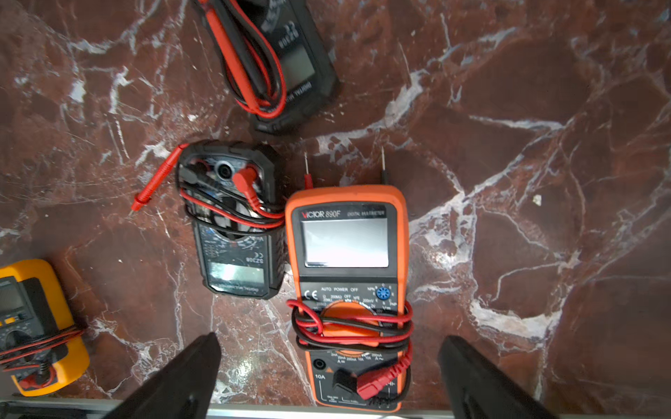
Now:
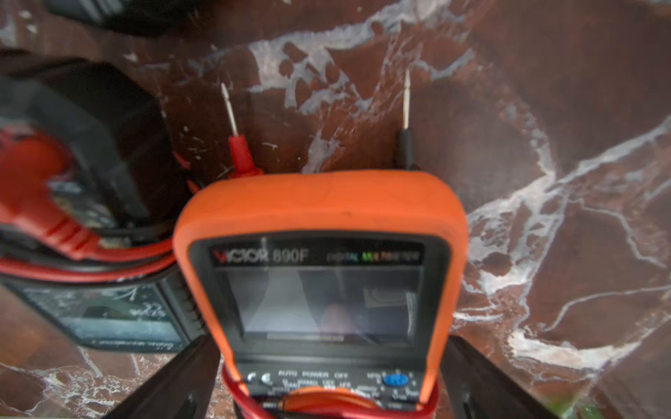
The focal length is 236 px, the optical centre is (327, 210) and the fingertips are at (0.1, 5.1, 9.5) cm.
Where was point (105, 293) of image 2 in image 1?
[240, 244]
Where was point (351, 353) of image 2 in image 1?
[359, 273]
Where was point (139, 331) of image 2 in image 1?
[244, 276]
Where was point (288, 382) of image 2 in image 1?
[326, 297]
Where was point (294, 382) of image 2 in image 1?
[329, 297]
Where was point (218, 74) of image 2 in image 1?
[301, 148]
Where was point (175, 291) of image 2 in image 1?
[272, 245]
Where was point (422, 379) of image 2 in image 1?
[397, 291]
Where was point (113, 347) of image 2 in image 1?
[225, 290]
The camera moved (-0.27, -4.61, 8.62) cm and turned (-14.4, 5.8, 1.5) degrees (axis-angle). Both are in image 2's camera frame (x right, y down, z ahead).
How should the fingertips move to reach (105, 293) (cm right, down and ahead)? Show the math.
Same point in image 1: (240, 244)
Lens distortion: small
With the camera's turn undone = (240, 244) rotated by (14.4, -5.8, -1.5) degrees = (212, 187)
Parallax in x = 212 - 105 = 107 px
Pixels from centre = 212 - 327 = -115 px
Depth = (focal length * move right - pixels from centre * move ahead) / parallax = (236 * (-0.27) - (-115) * 8.62) / 107 = (-63.72 - (-991.3)) / 107 = 927.58 / 107 = 8.7 cm
Right of the camera ≈ -8.2 cm
Down from the camera ≈ 2.9 cm
Offset = (right, down, depth) - fingertips = (-8.2, 2.9, 8.7) - (0.1, 5.1, 9.5) = (-8.3, -2.2, -0.8) cm
Would closing now pinch that exact spot? no
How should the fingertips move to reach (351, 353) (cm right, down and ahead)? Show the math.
Same point in image 1: (359, 273)
Lens distortion: small
With the camera's turn undone = (359, 273) rotated by (14.4, -5.8, -1.5) degrees = (335, 211)
Parallax in y = 211 - 353 = -142 px
Pixels from centre = 211 - 210 = 1 px
Depth = (focal length * move down - pixels from centre * move ahead) / parallax = (236 * (-4.61) - 1 * 8.62) / (-142) = (-1087.96 - 8.62) / (-142) = -1096.58 / (-142) = 7.7 cm
Right of the camera ≈ 0.8 cm
Down from the camera ≈ 4.4 cm
Offset = (right, down, depth) - fingertips = (0.8, 4.4, 7.7) - (0.1, 5.1, 9.5) = (0.7, -0.7, -1.8) cm
Would closing now pinch that exact spot? maybe
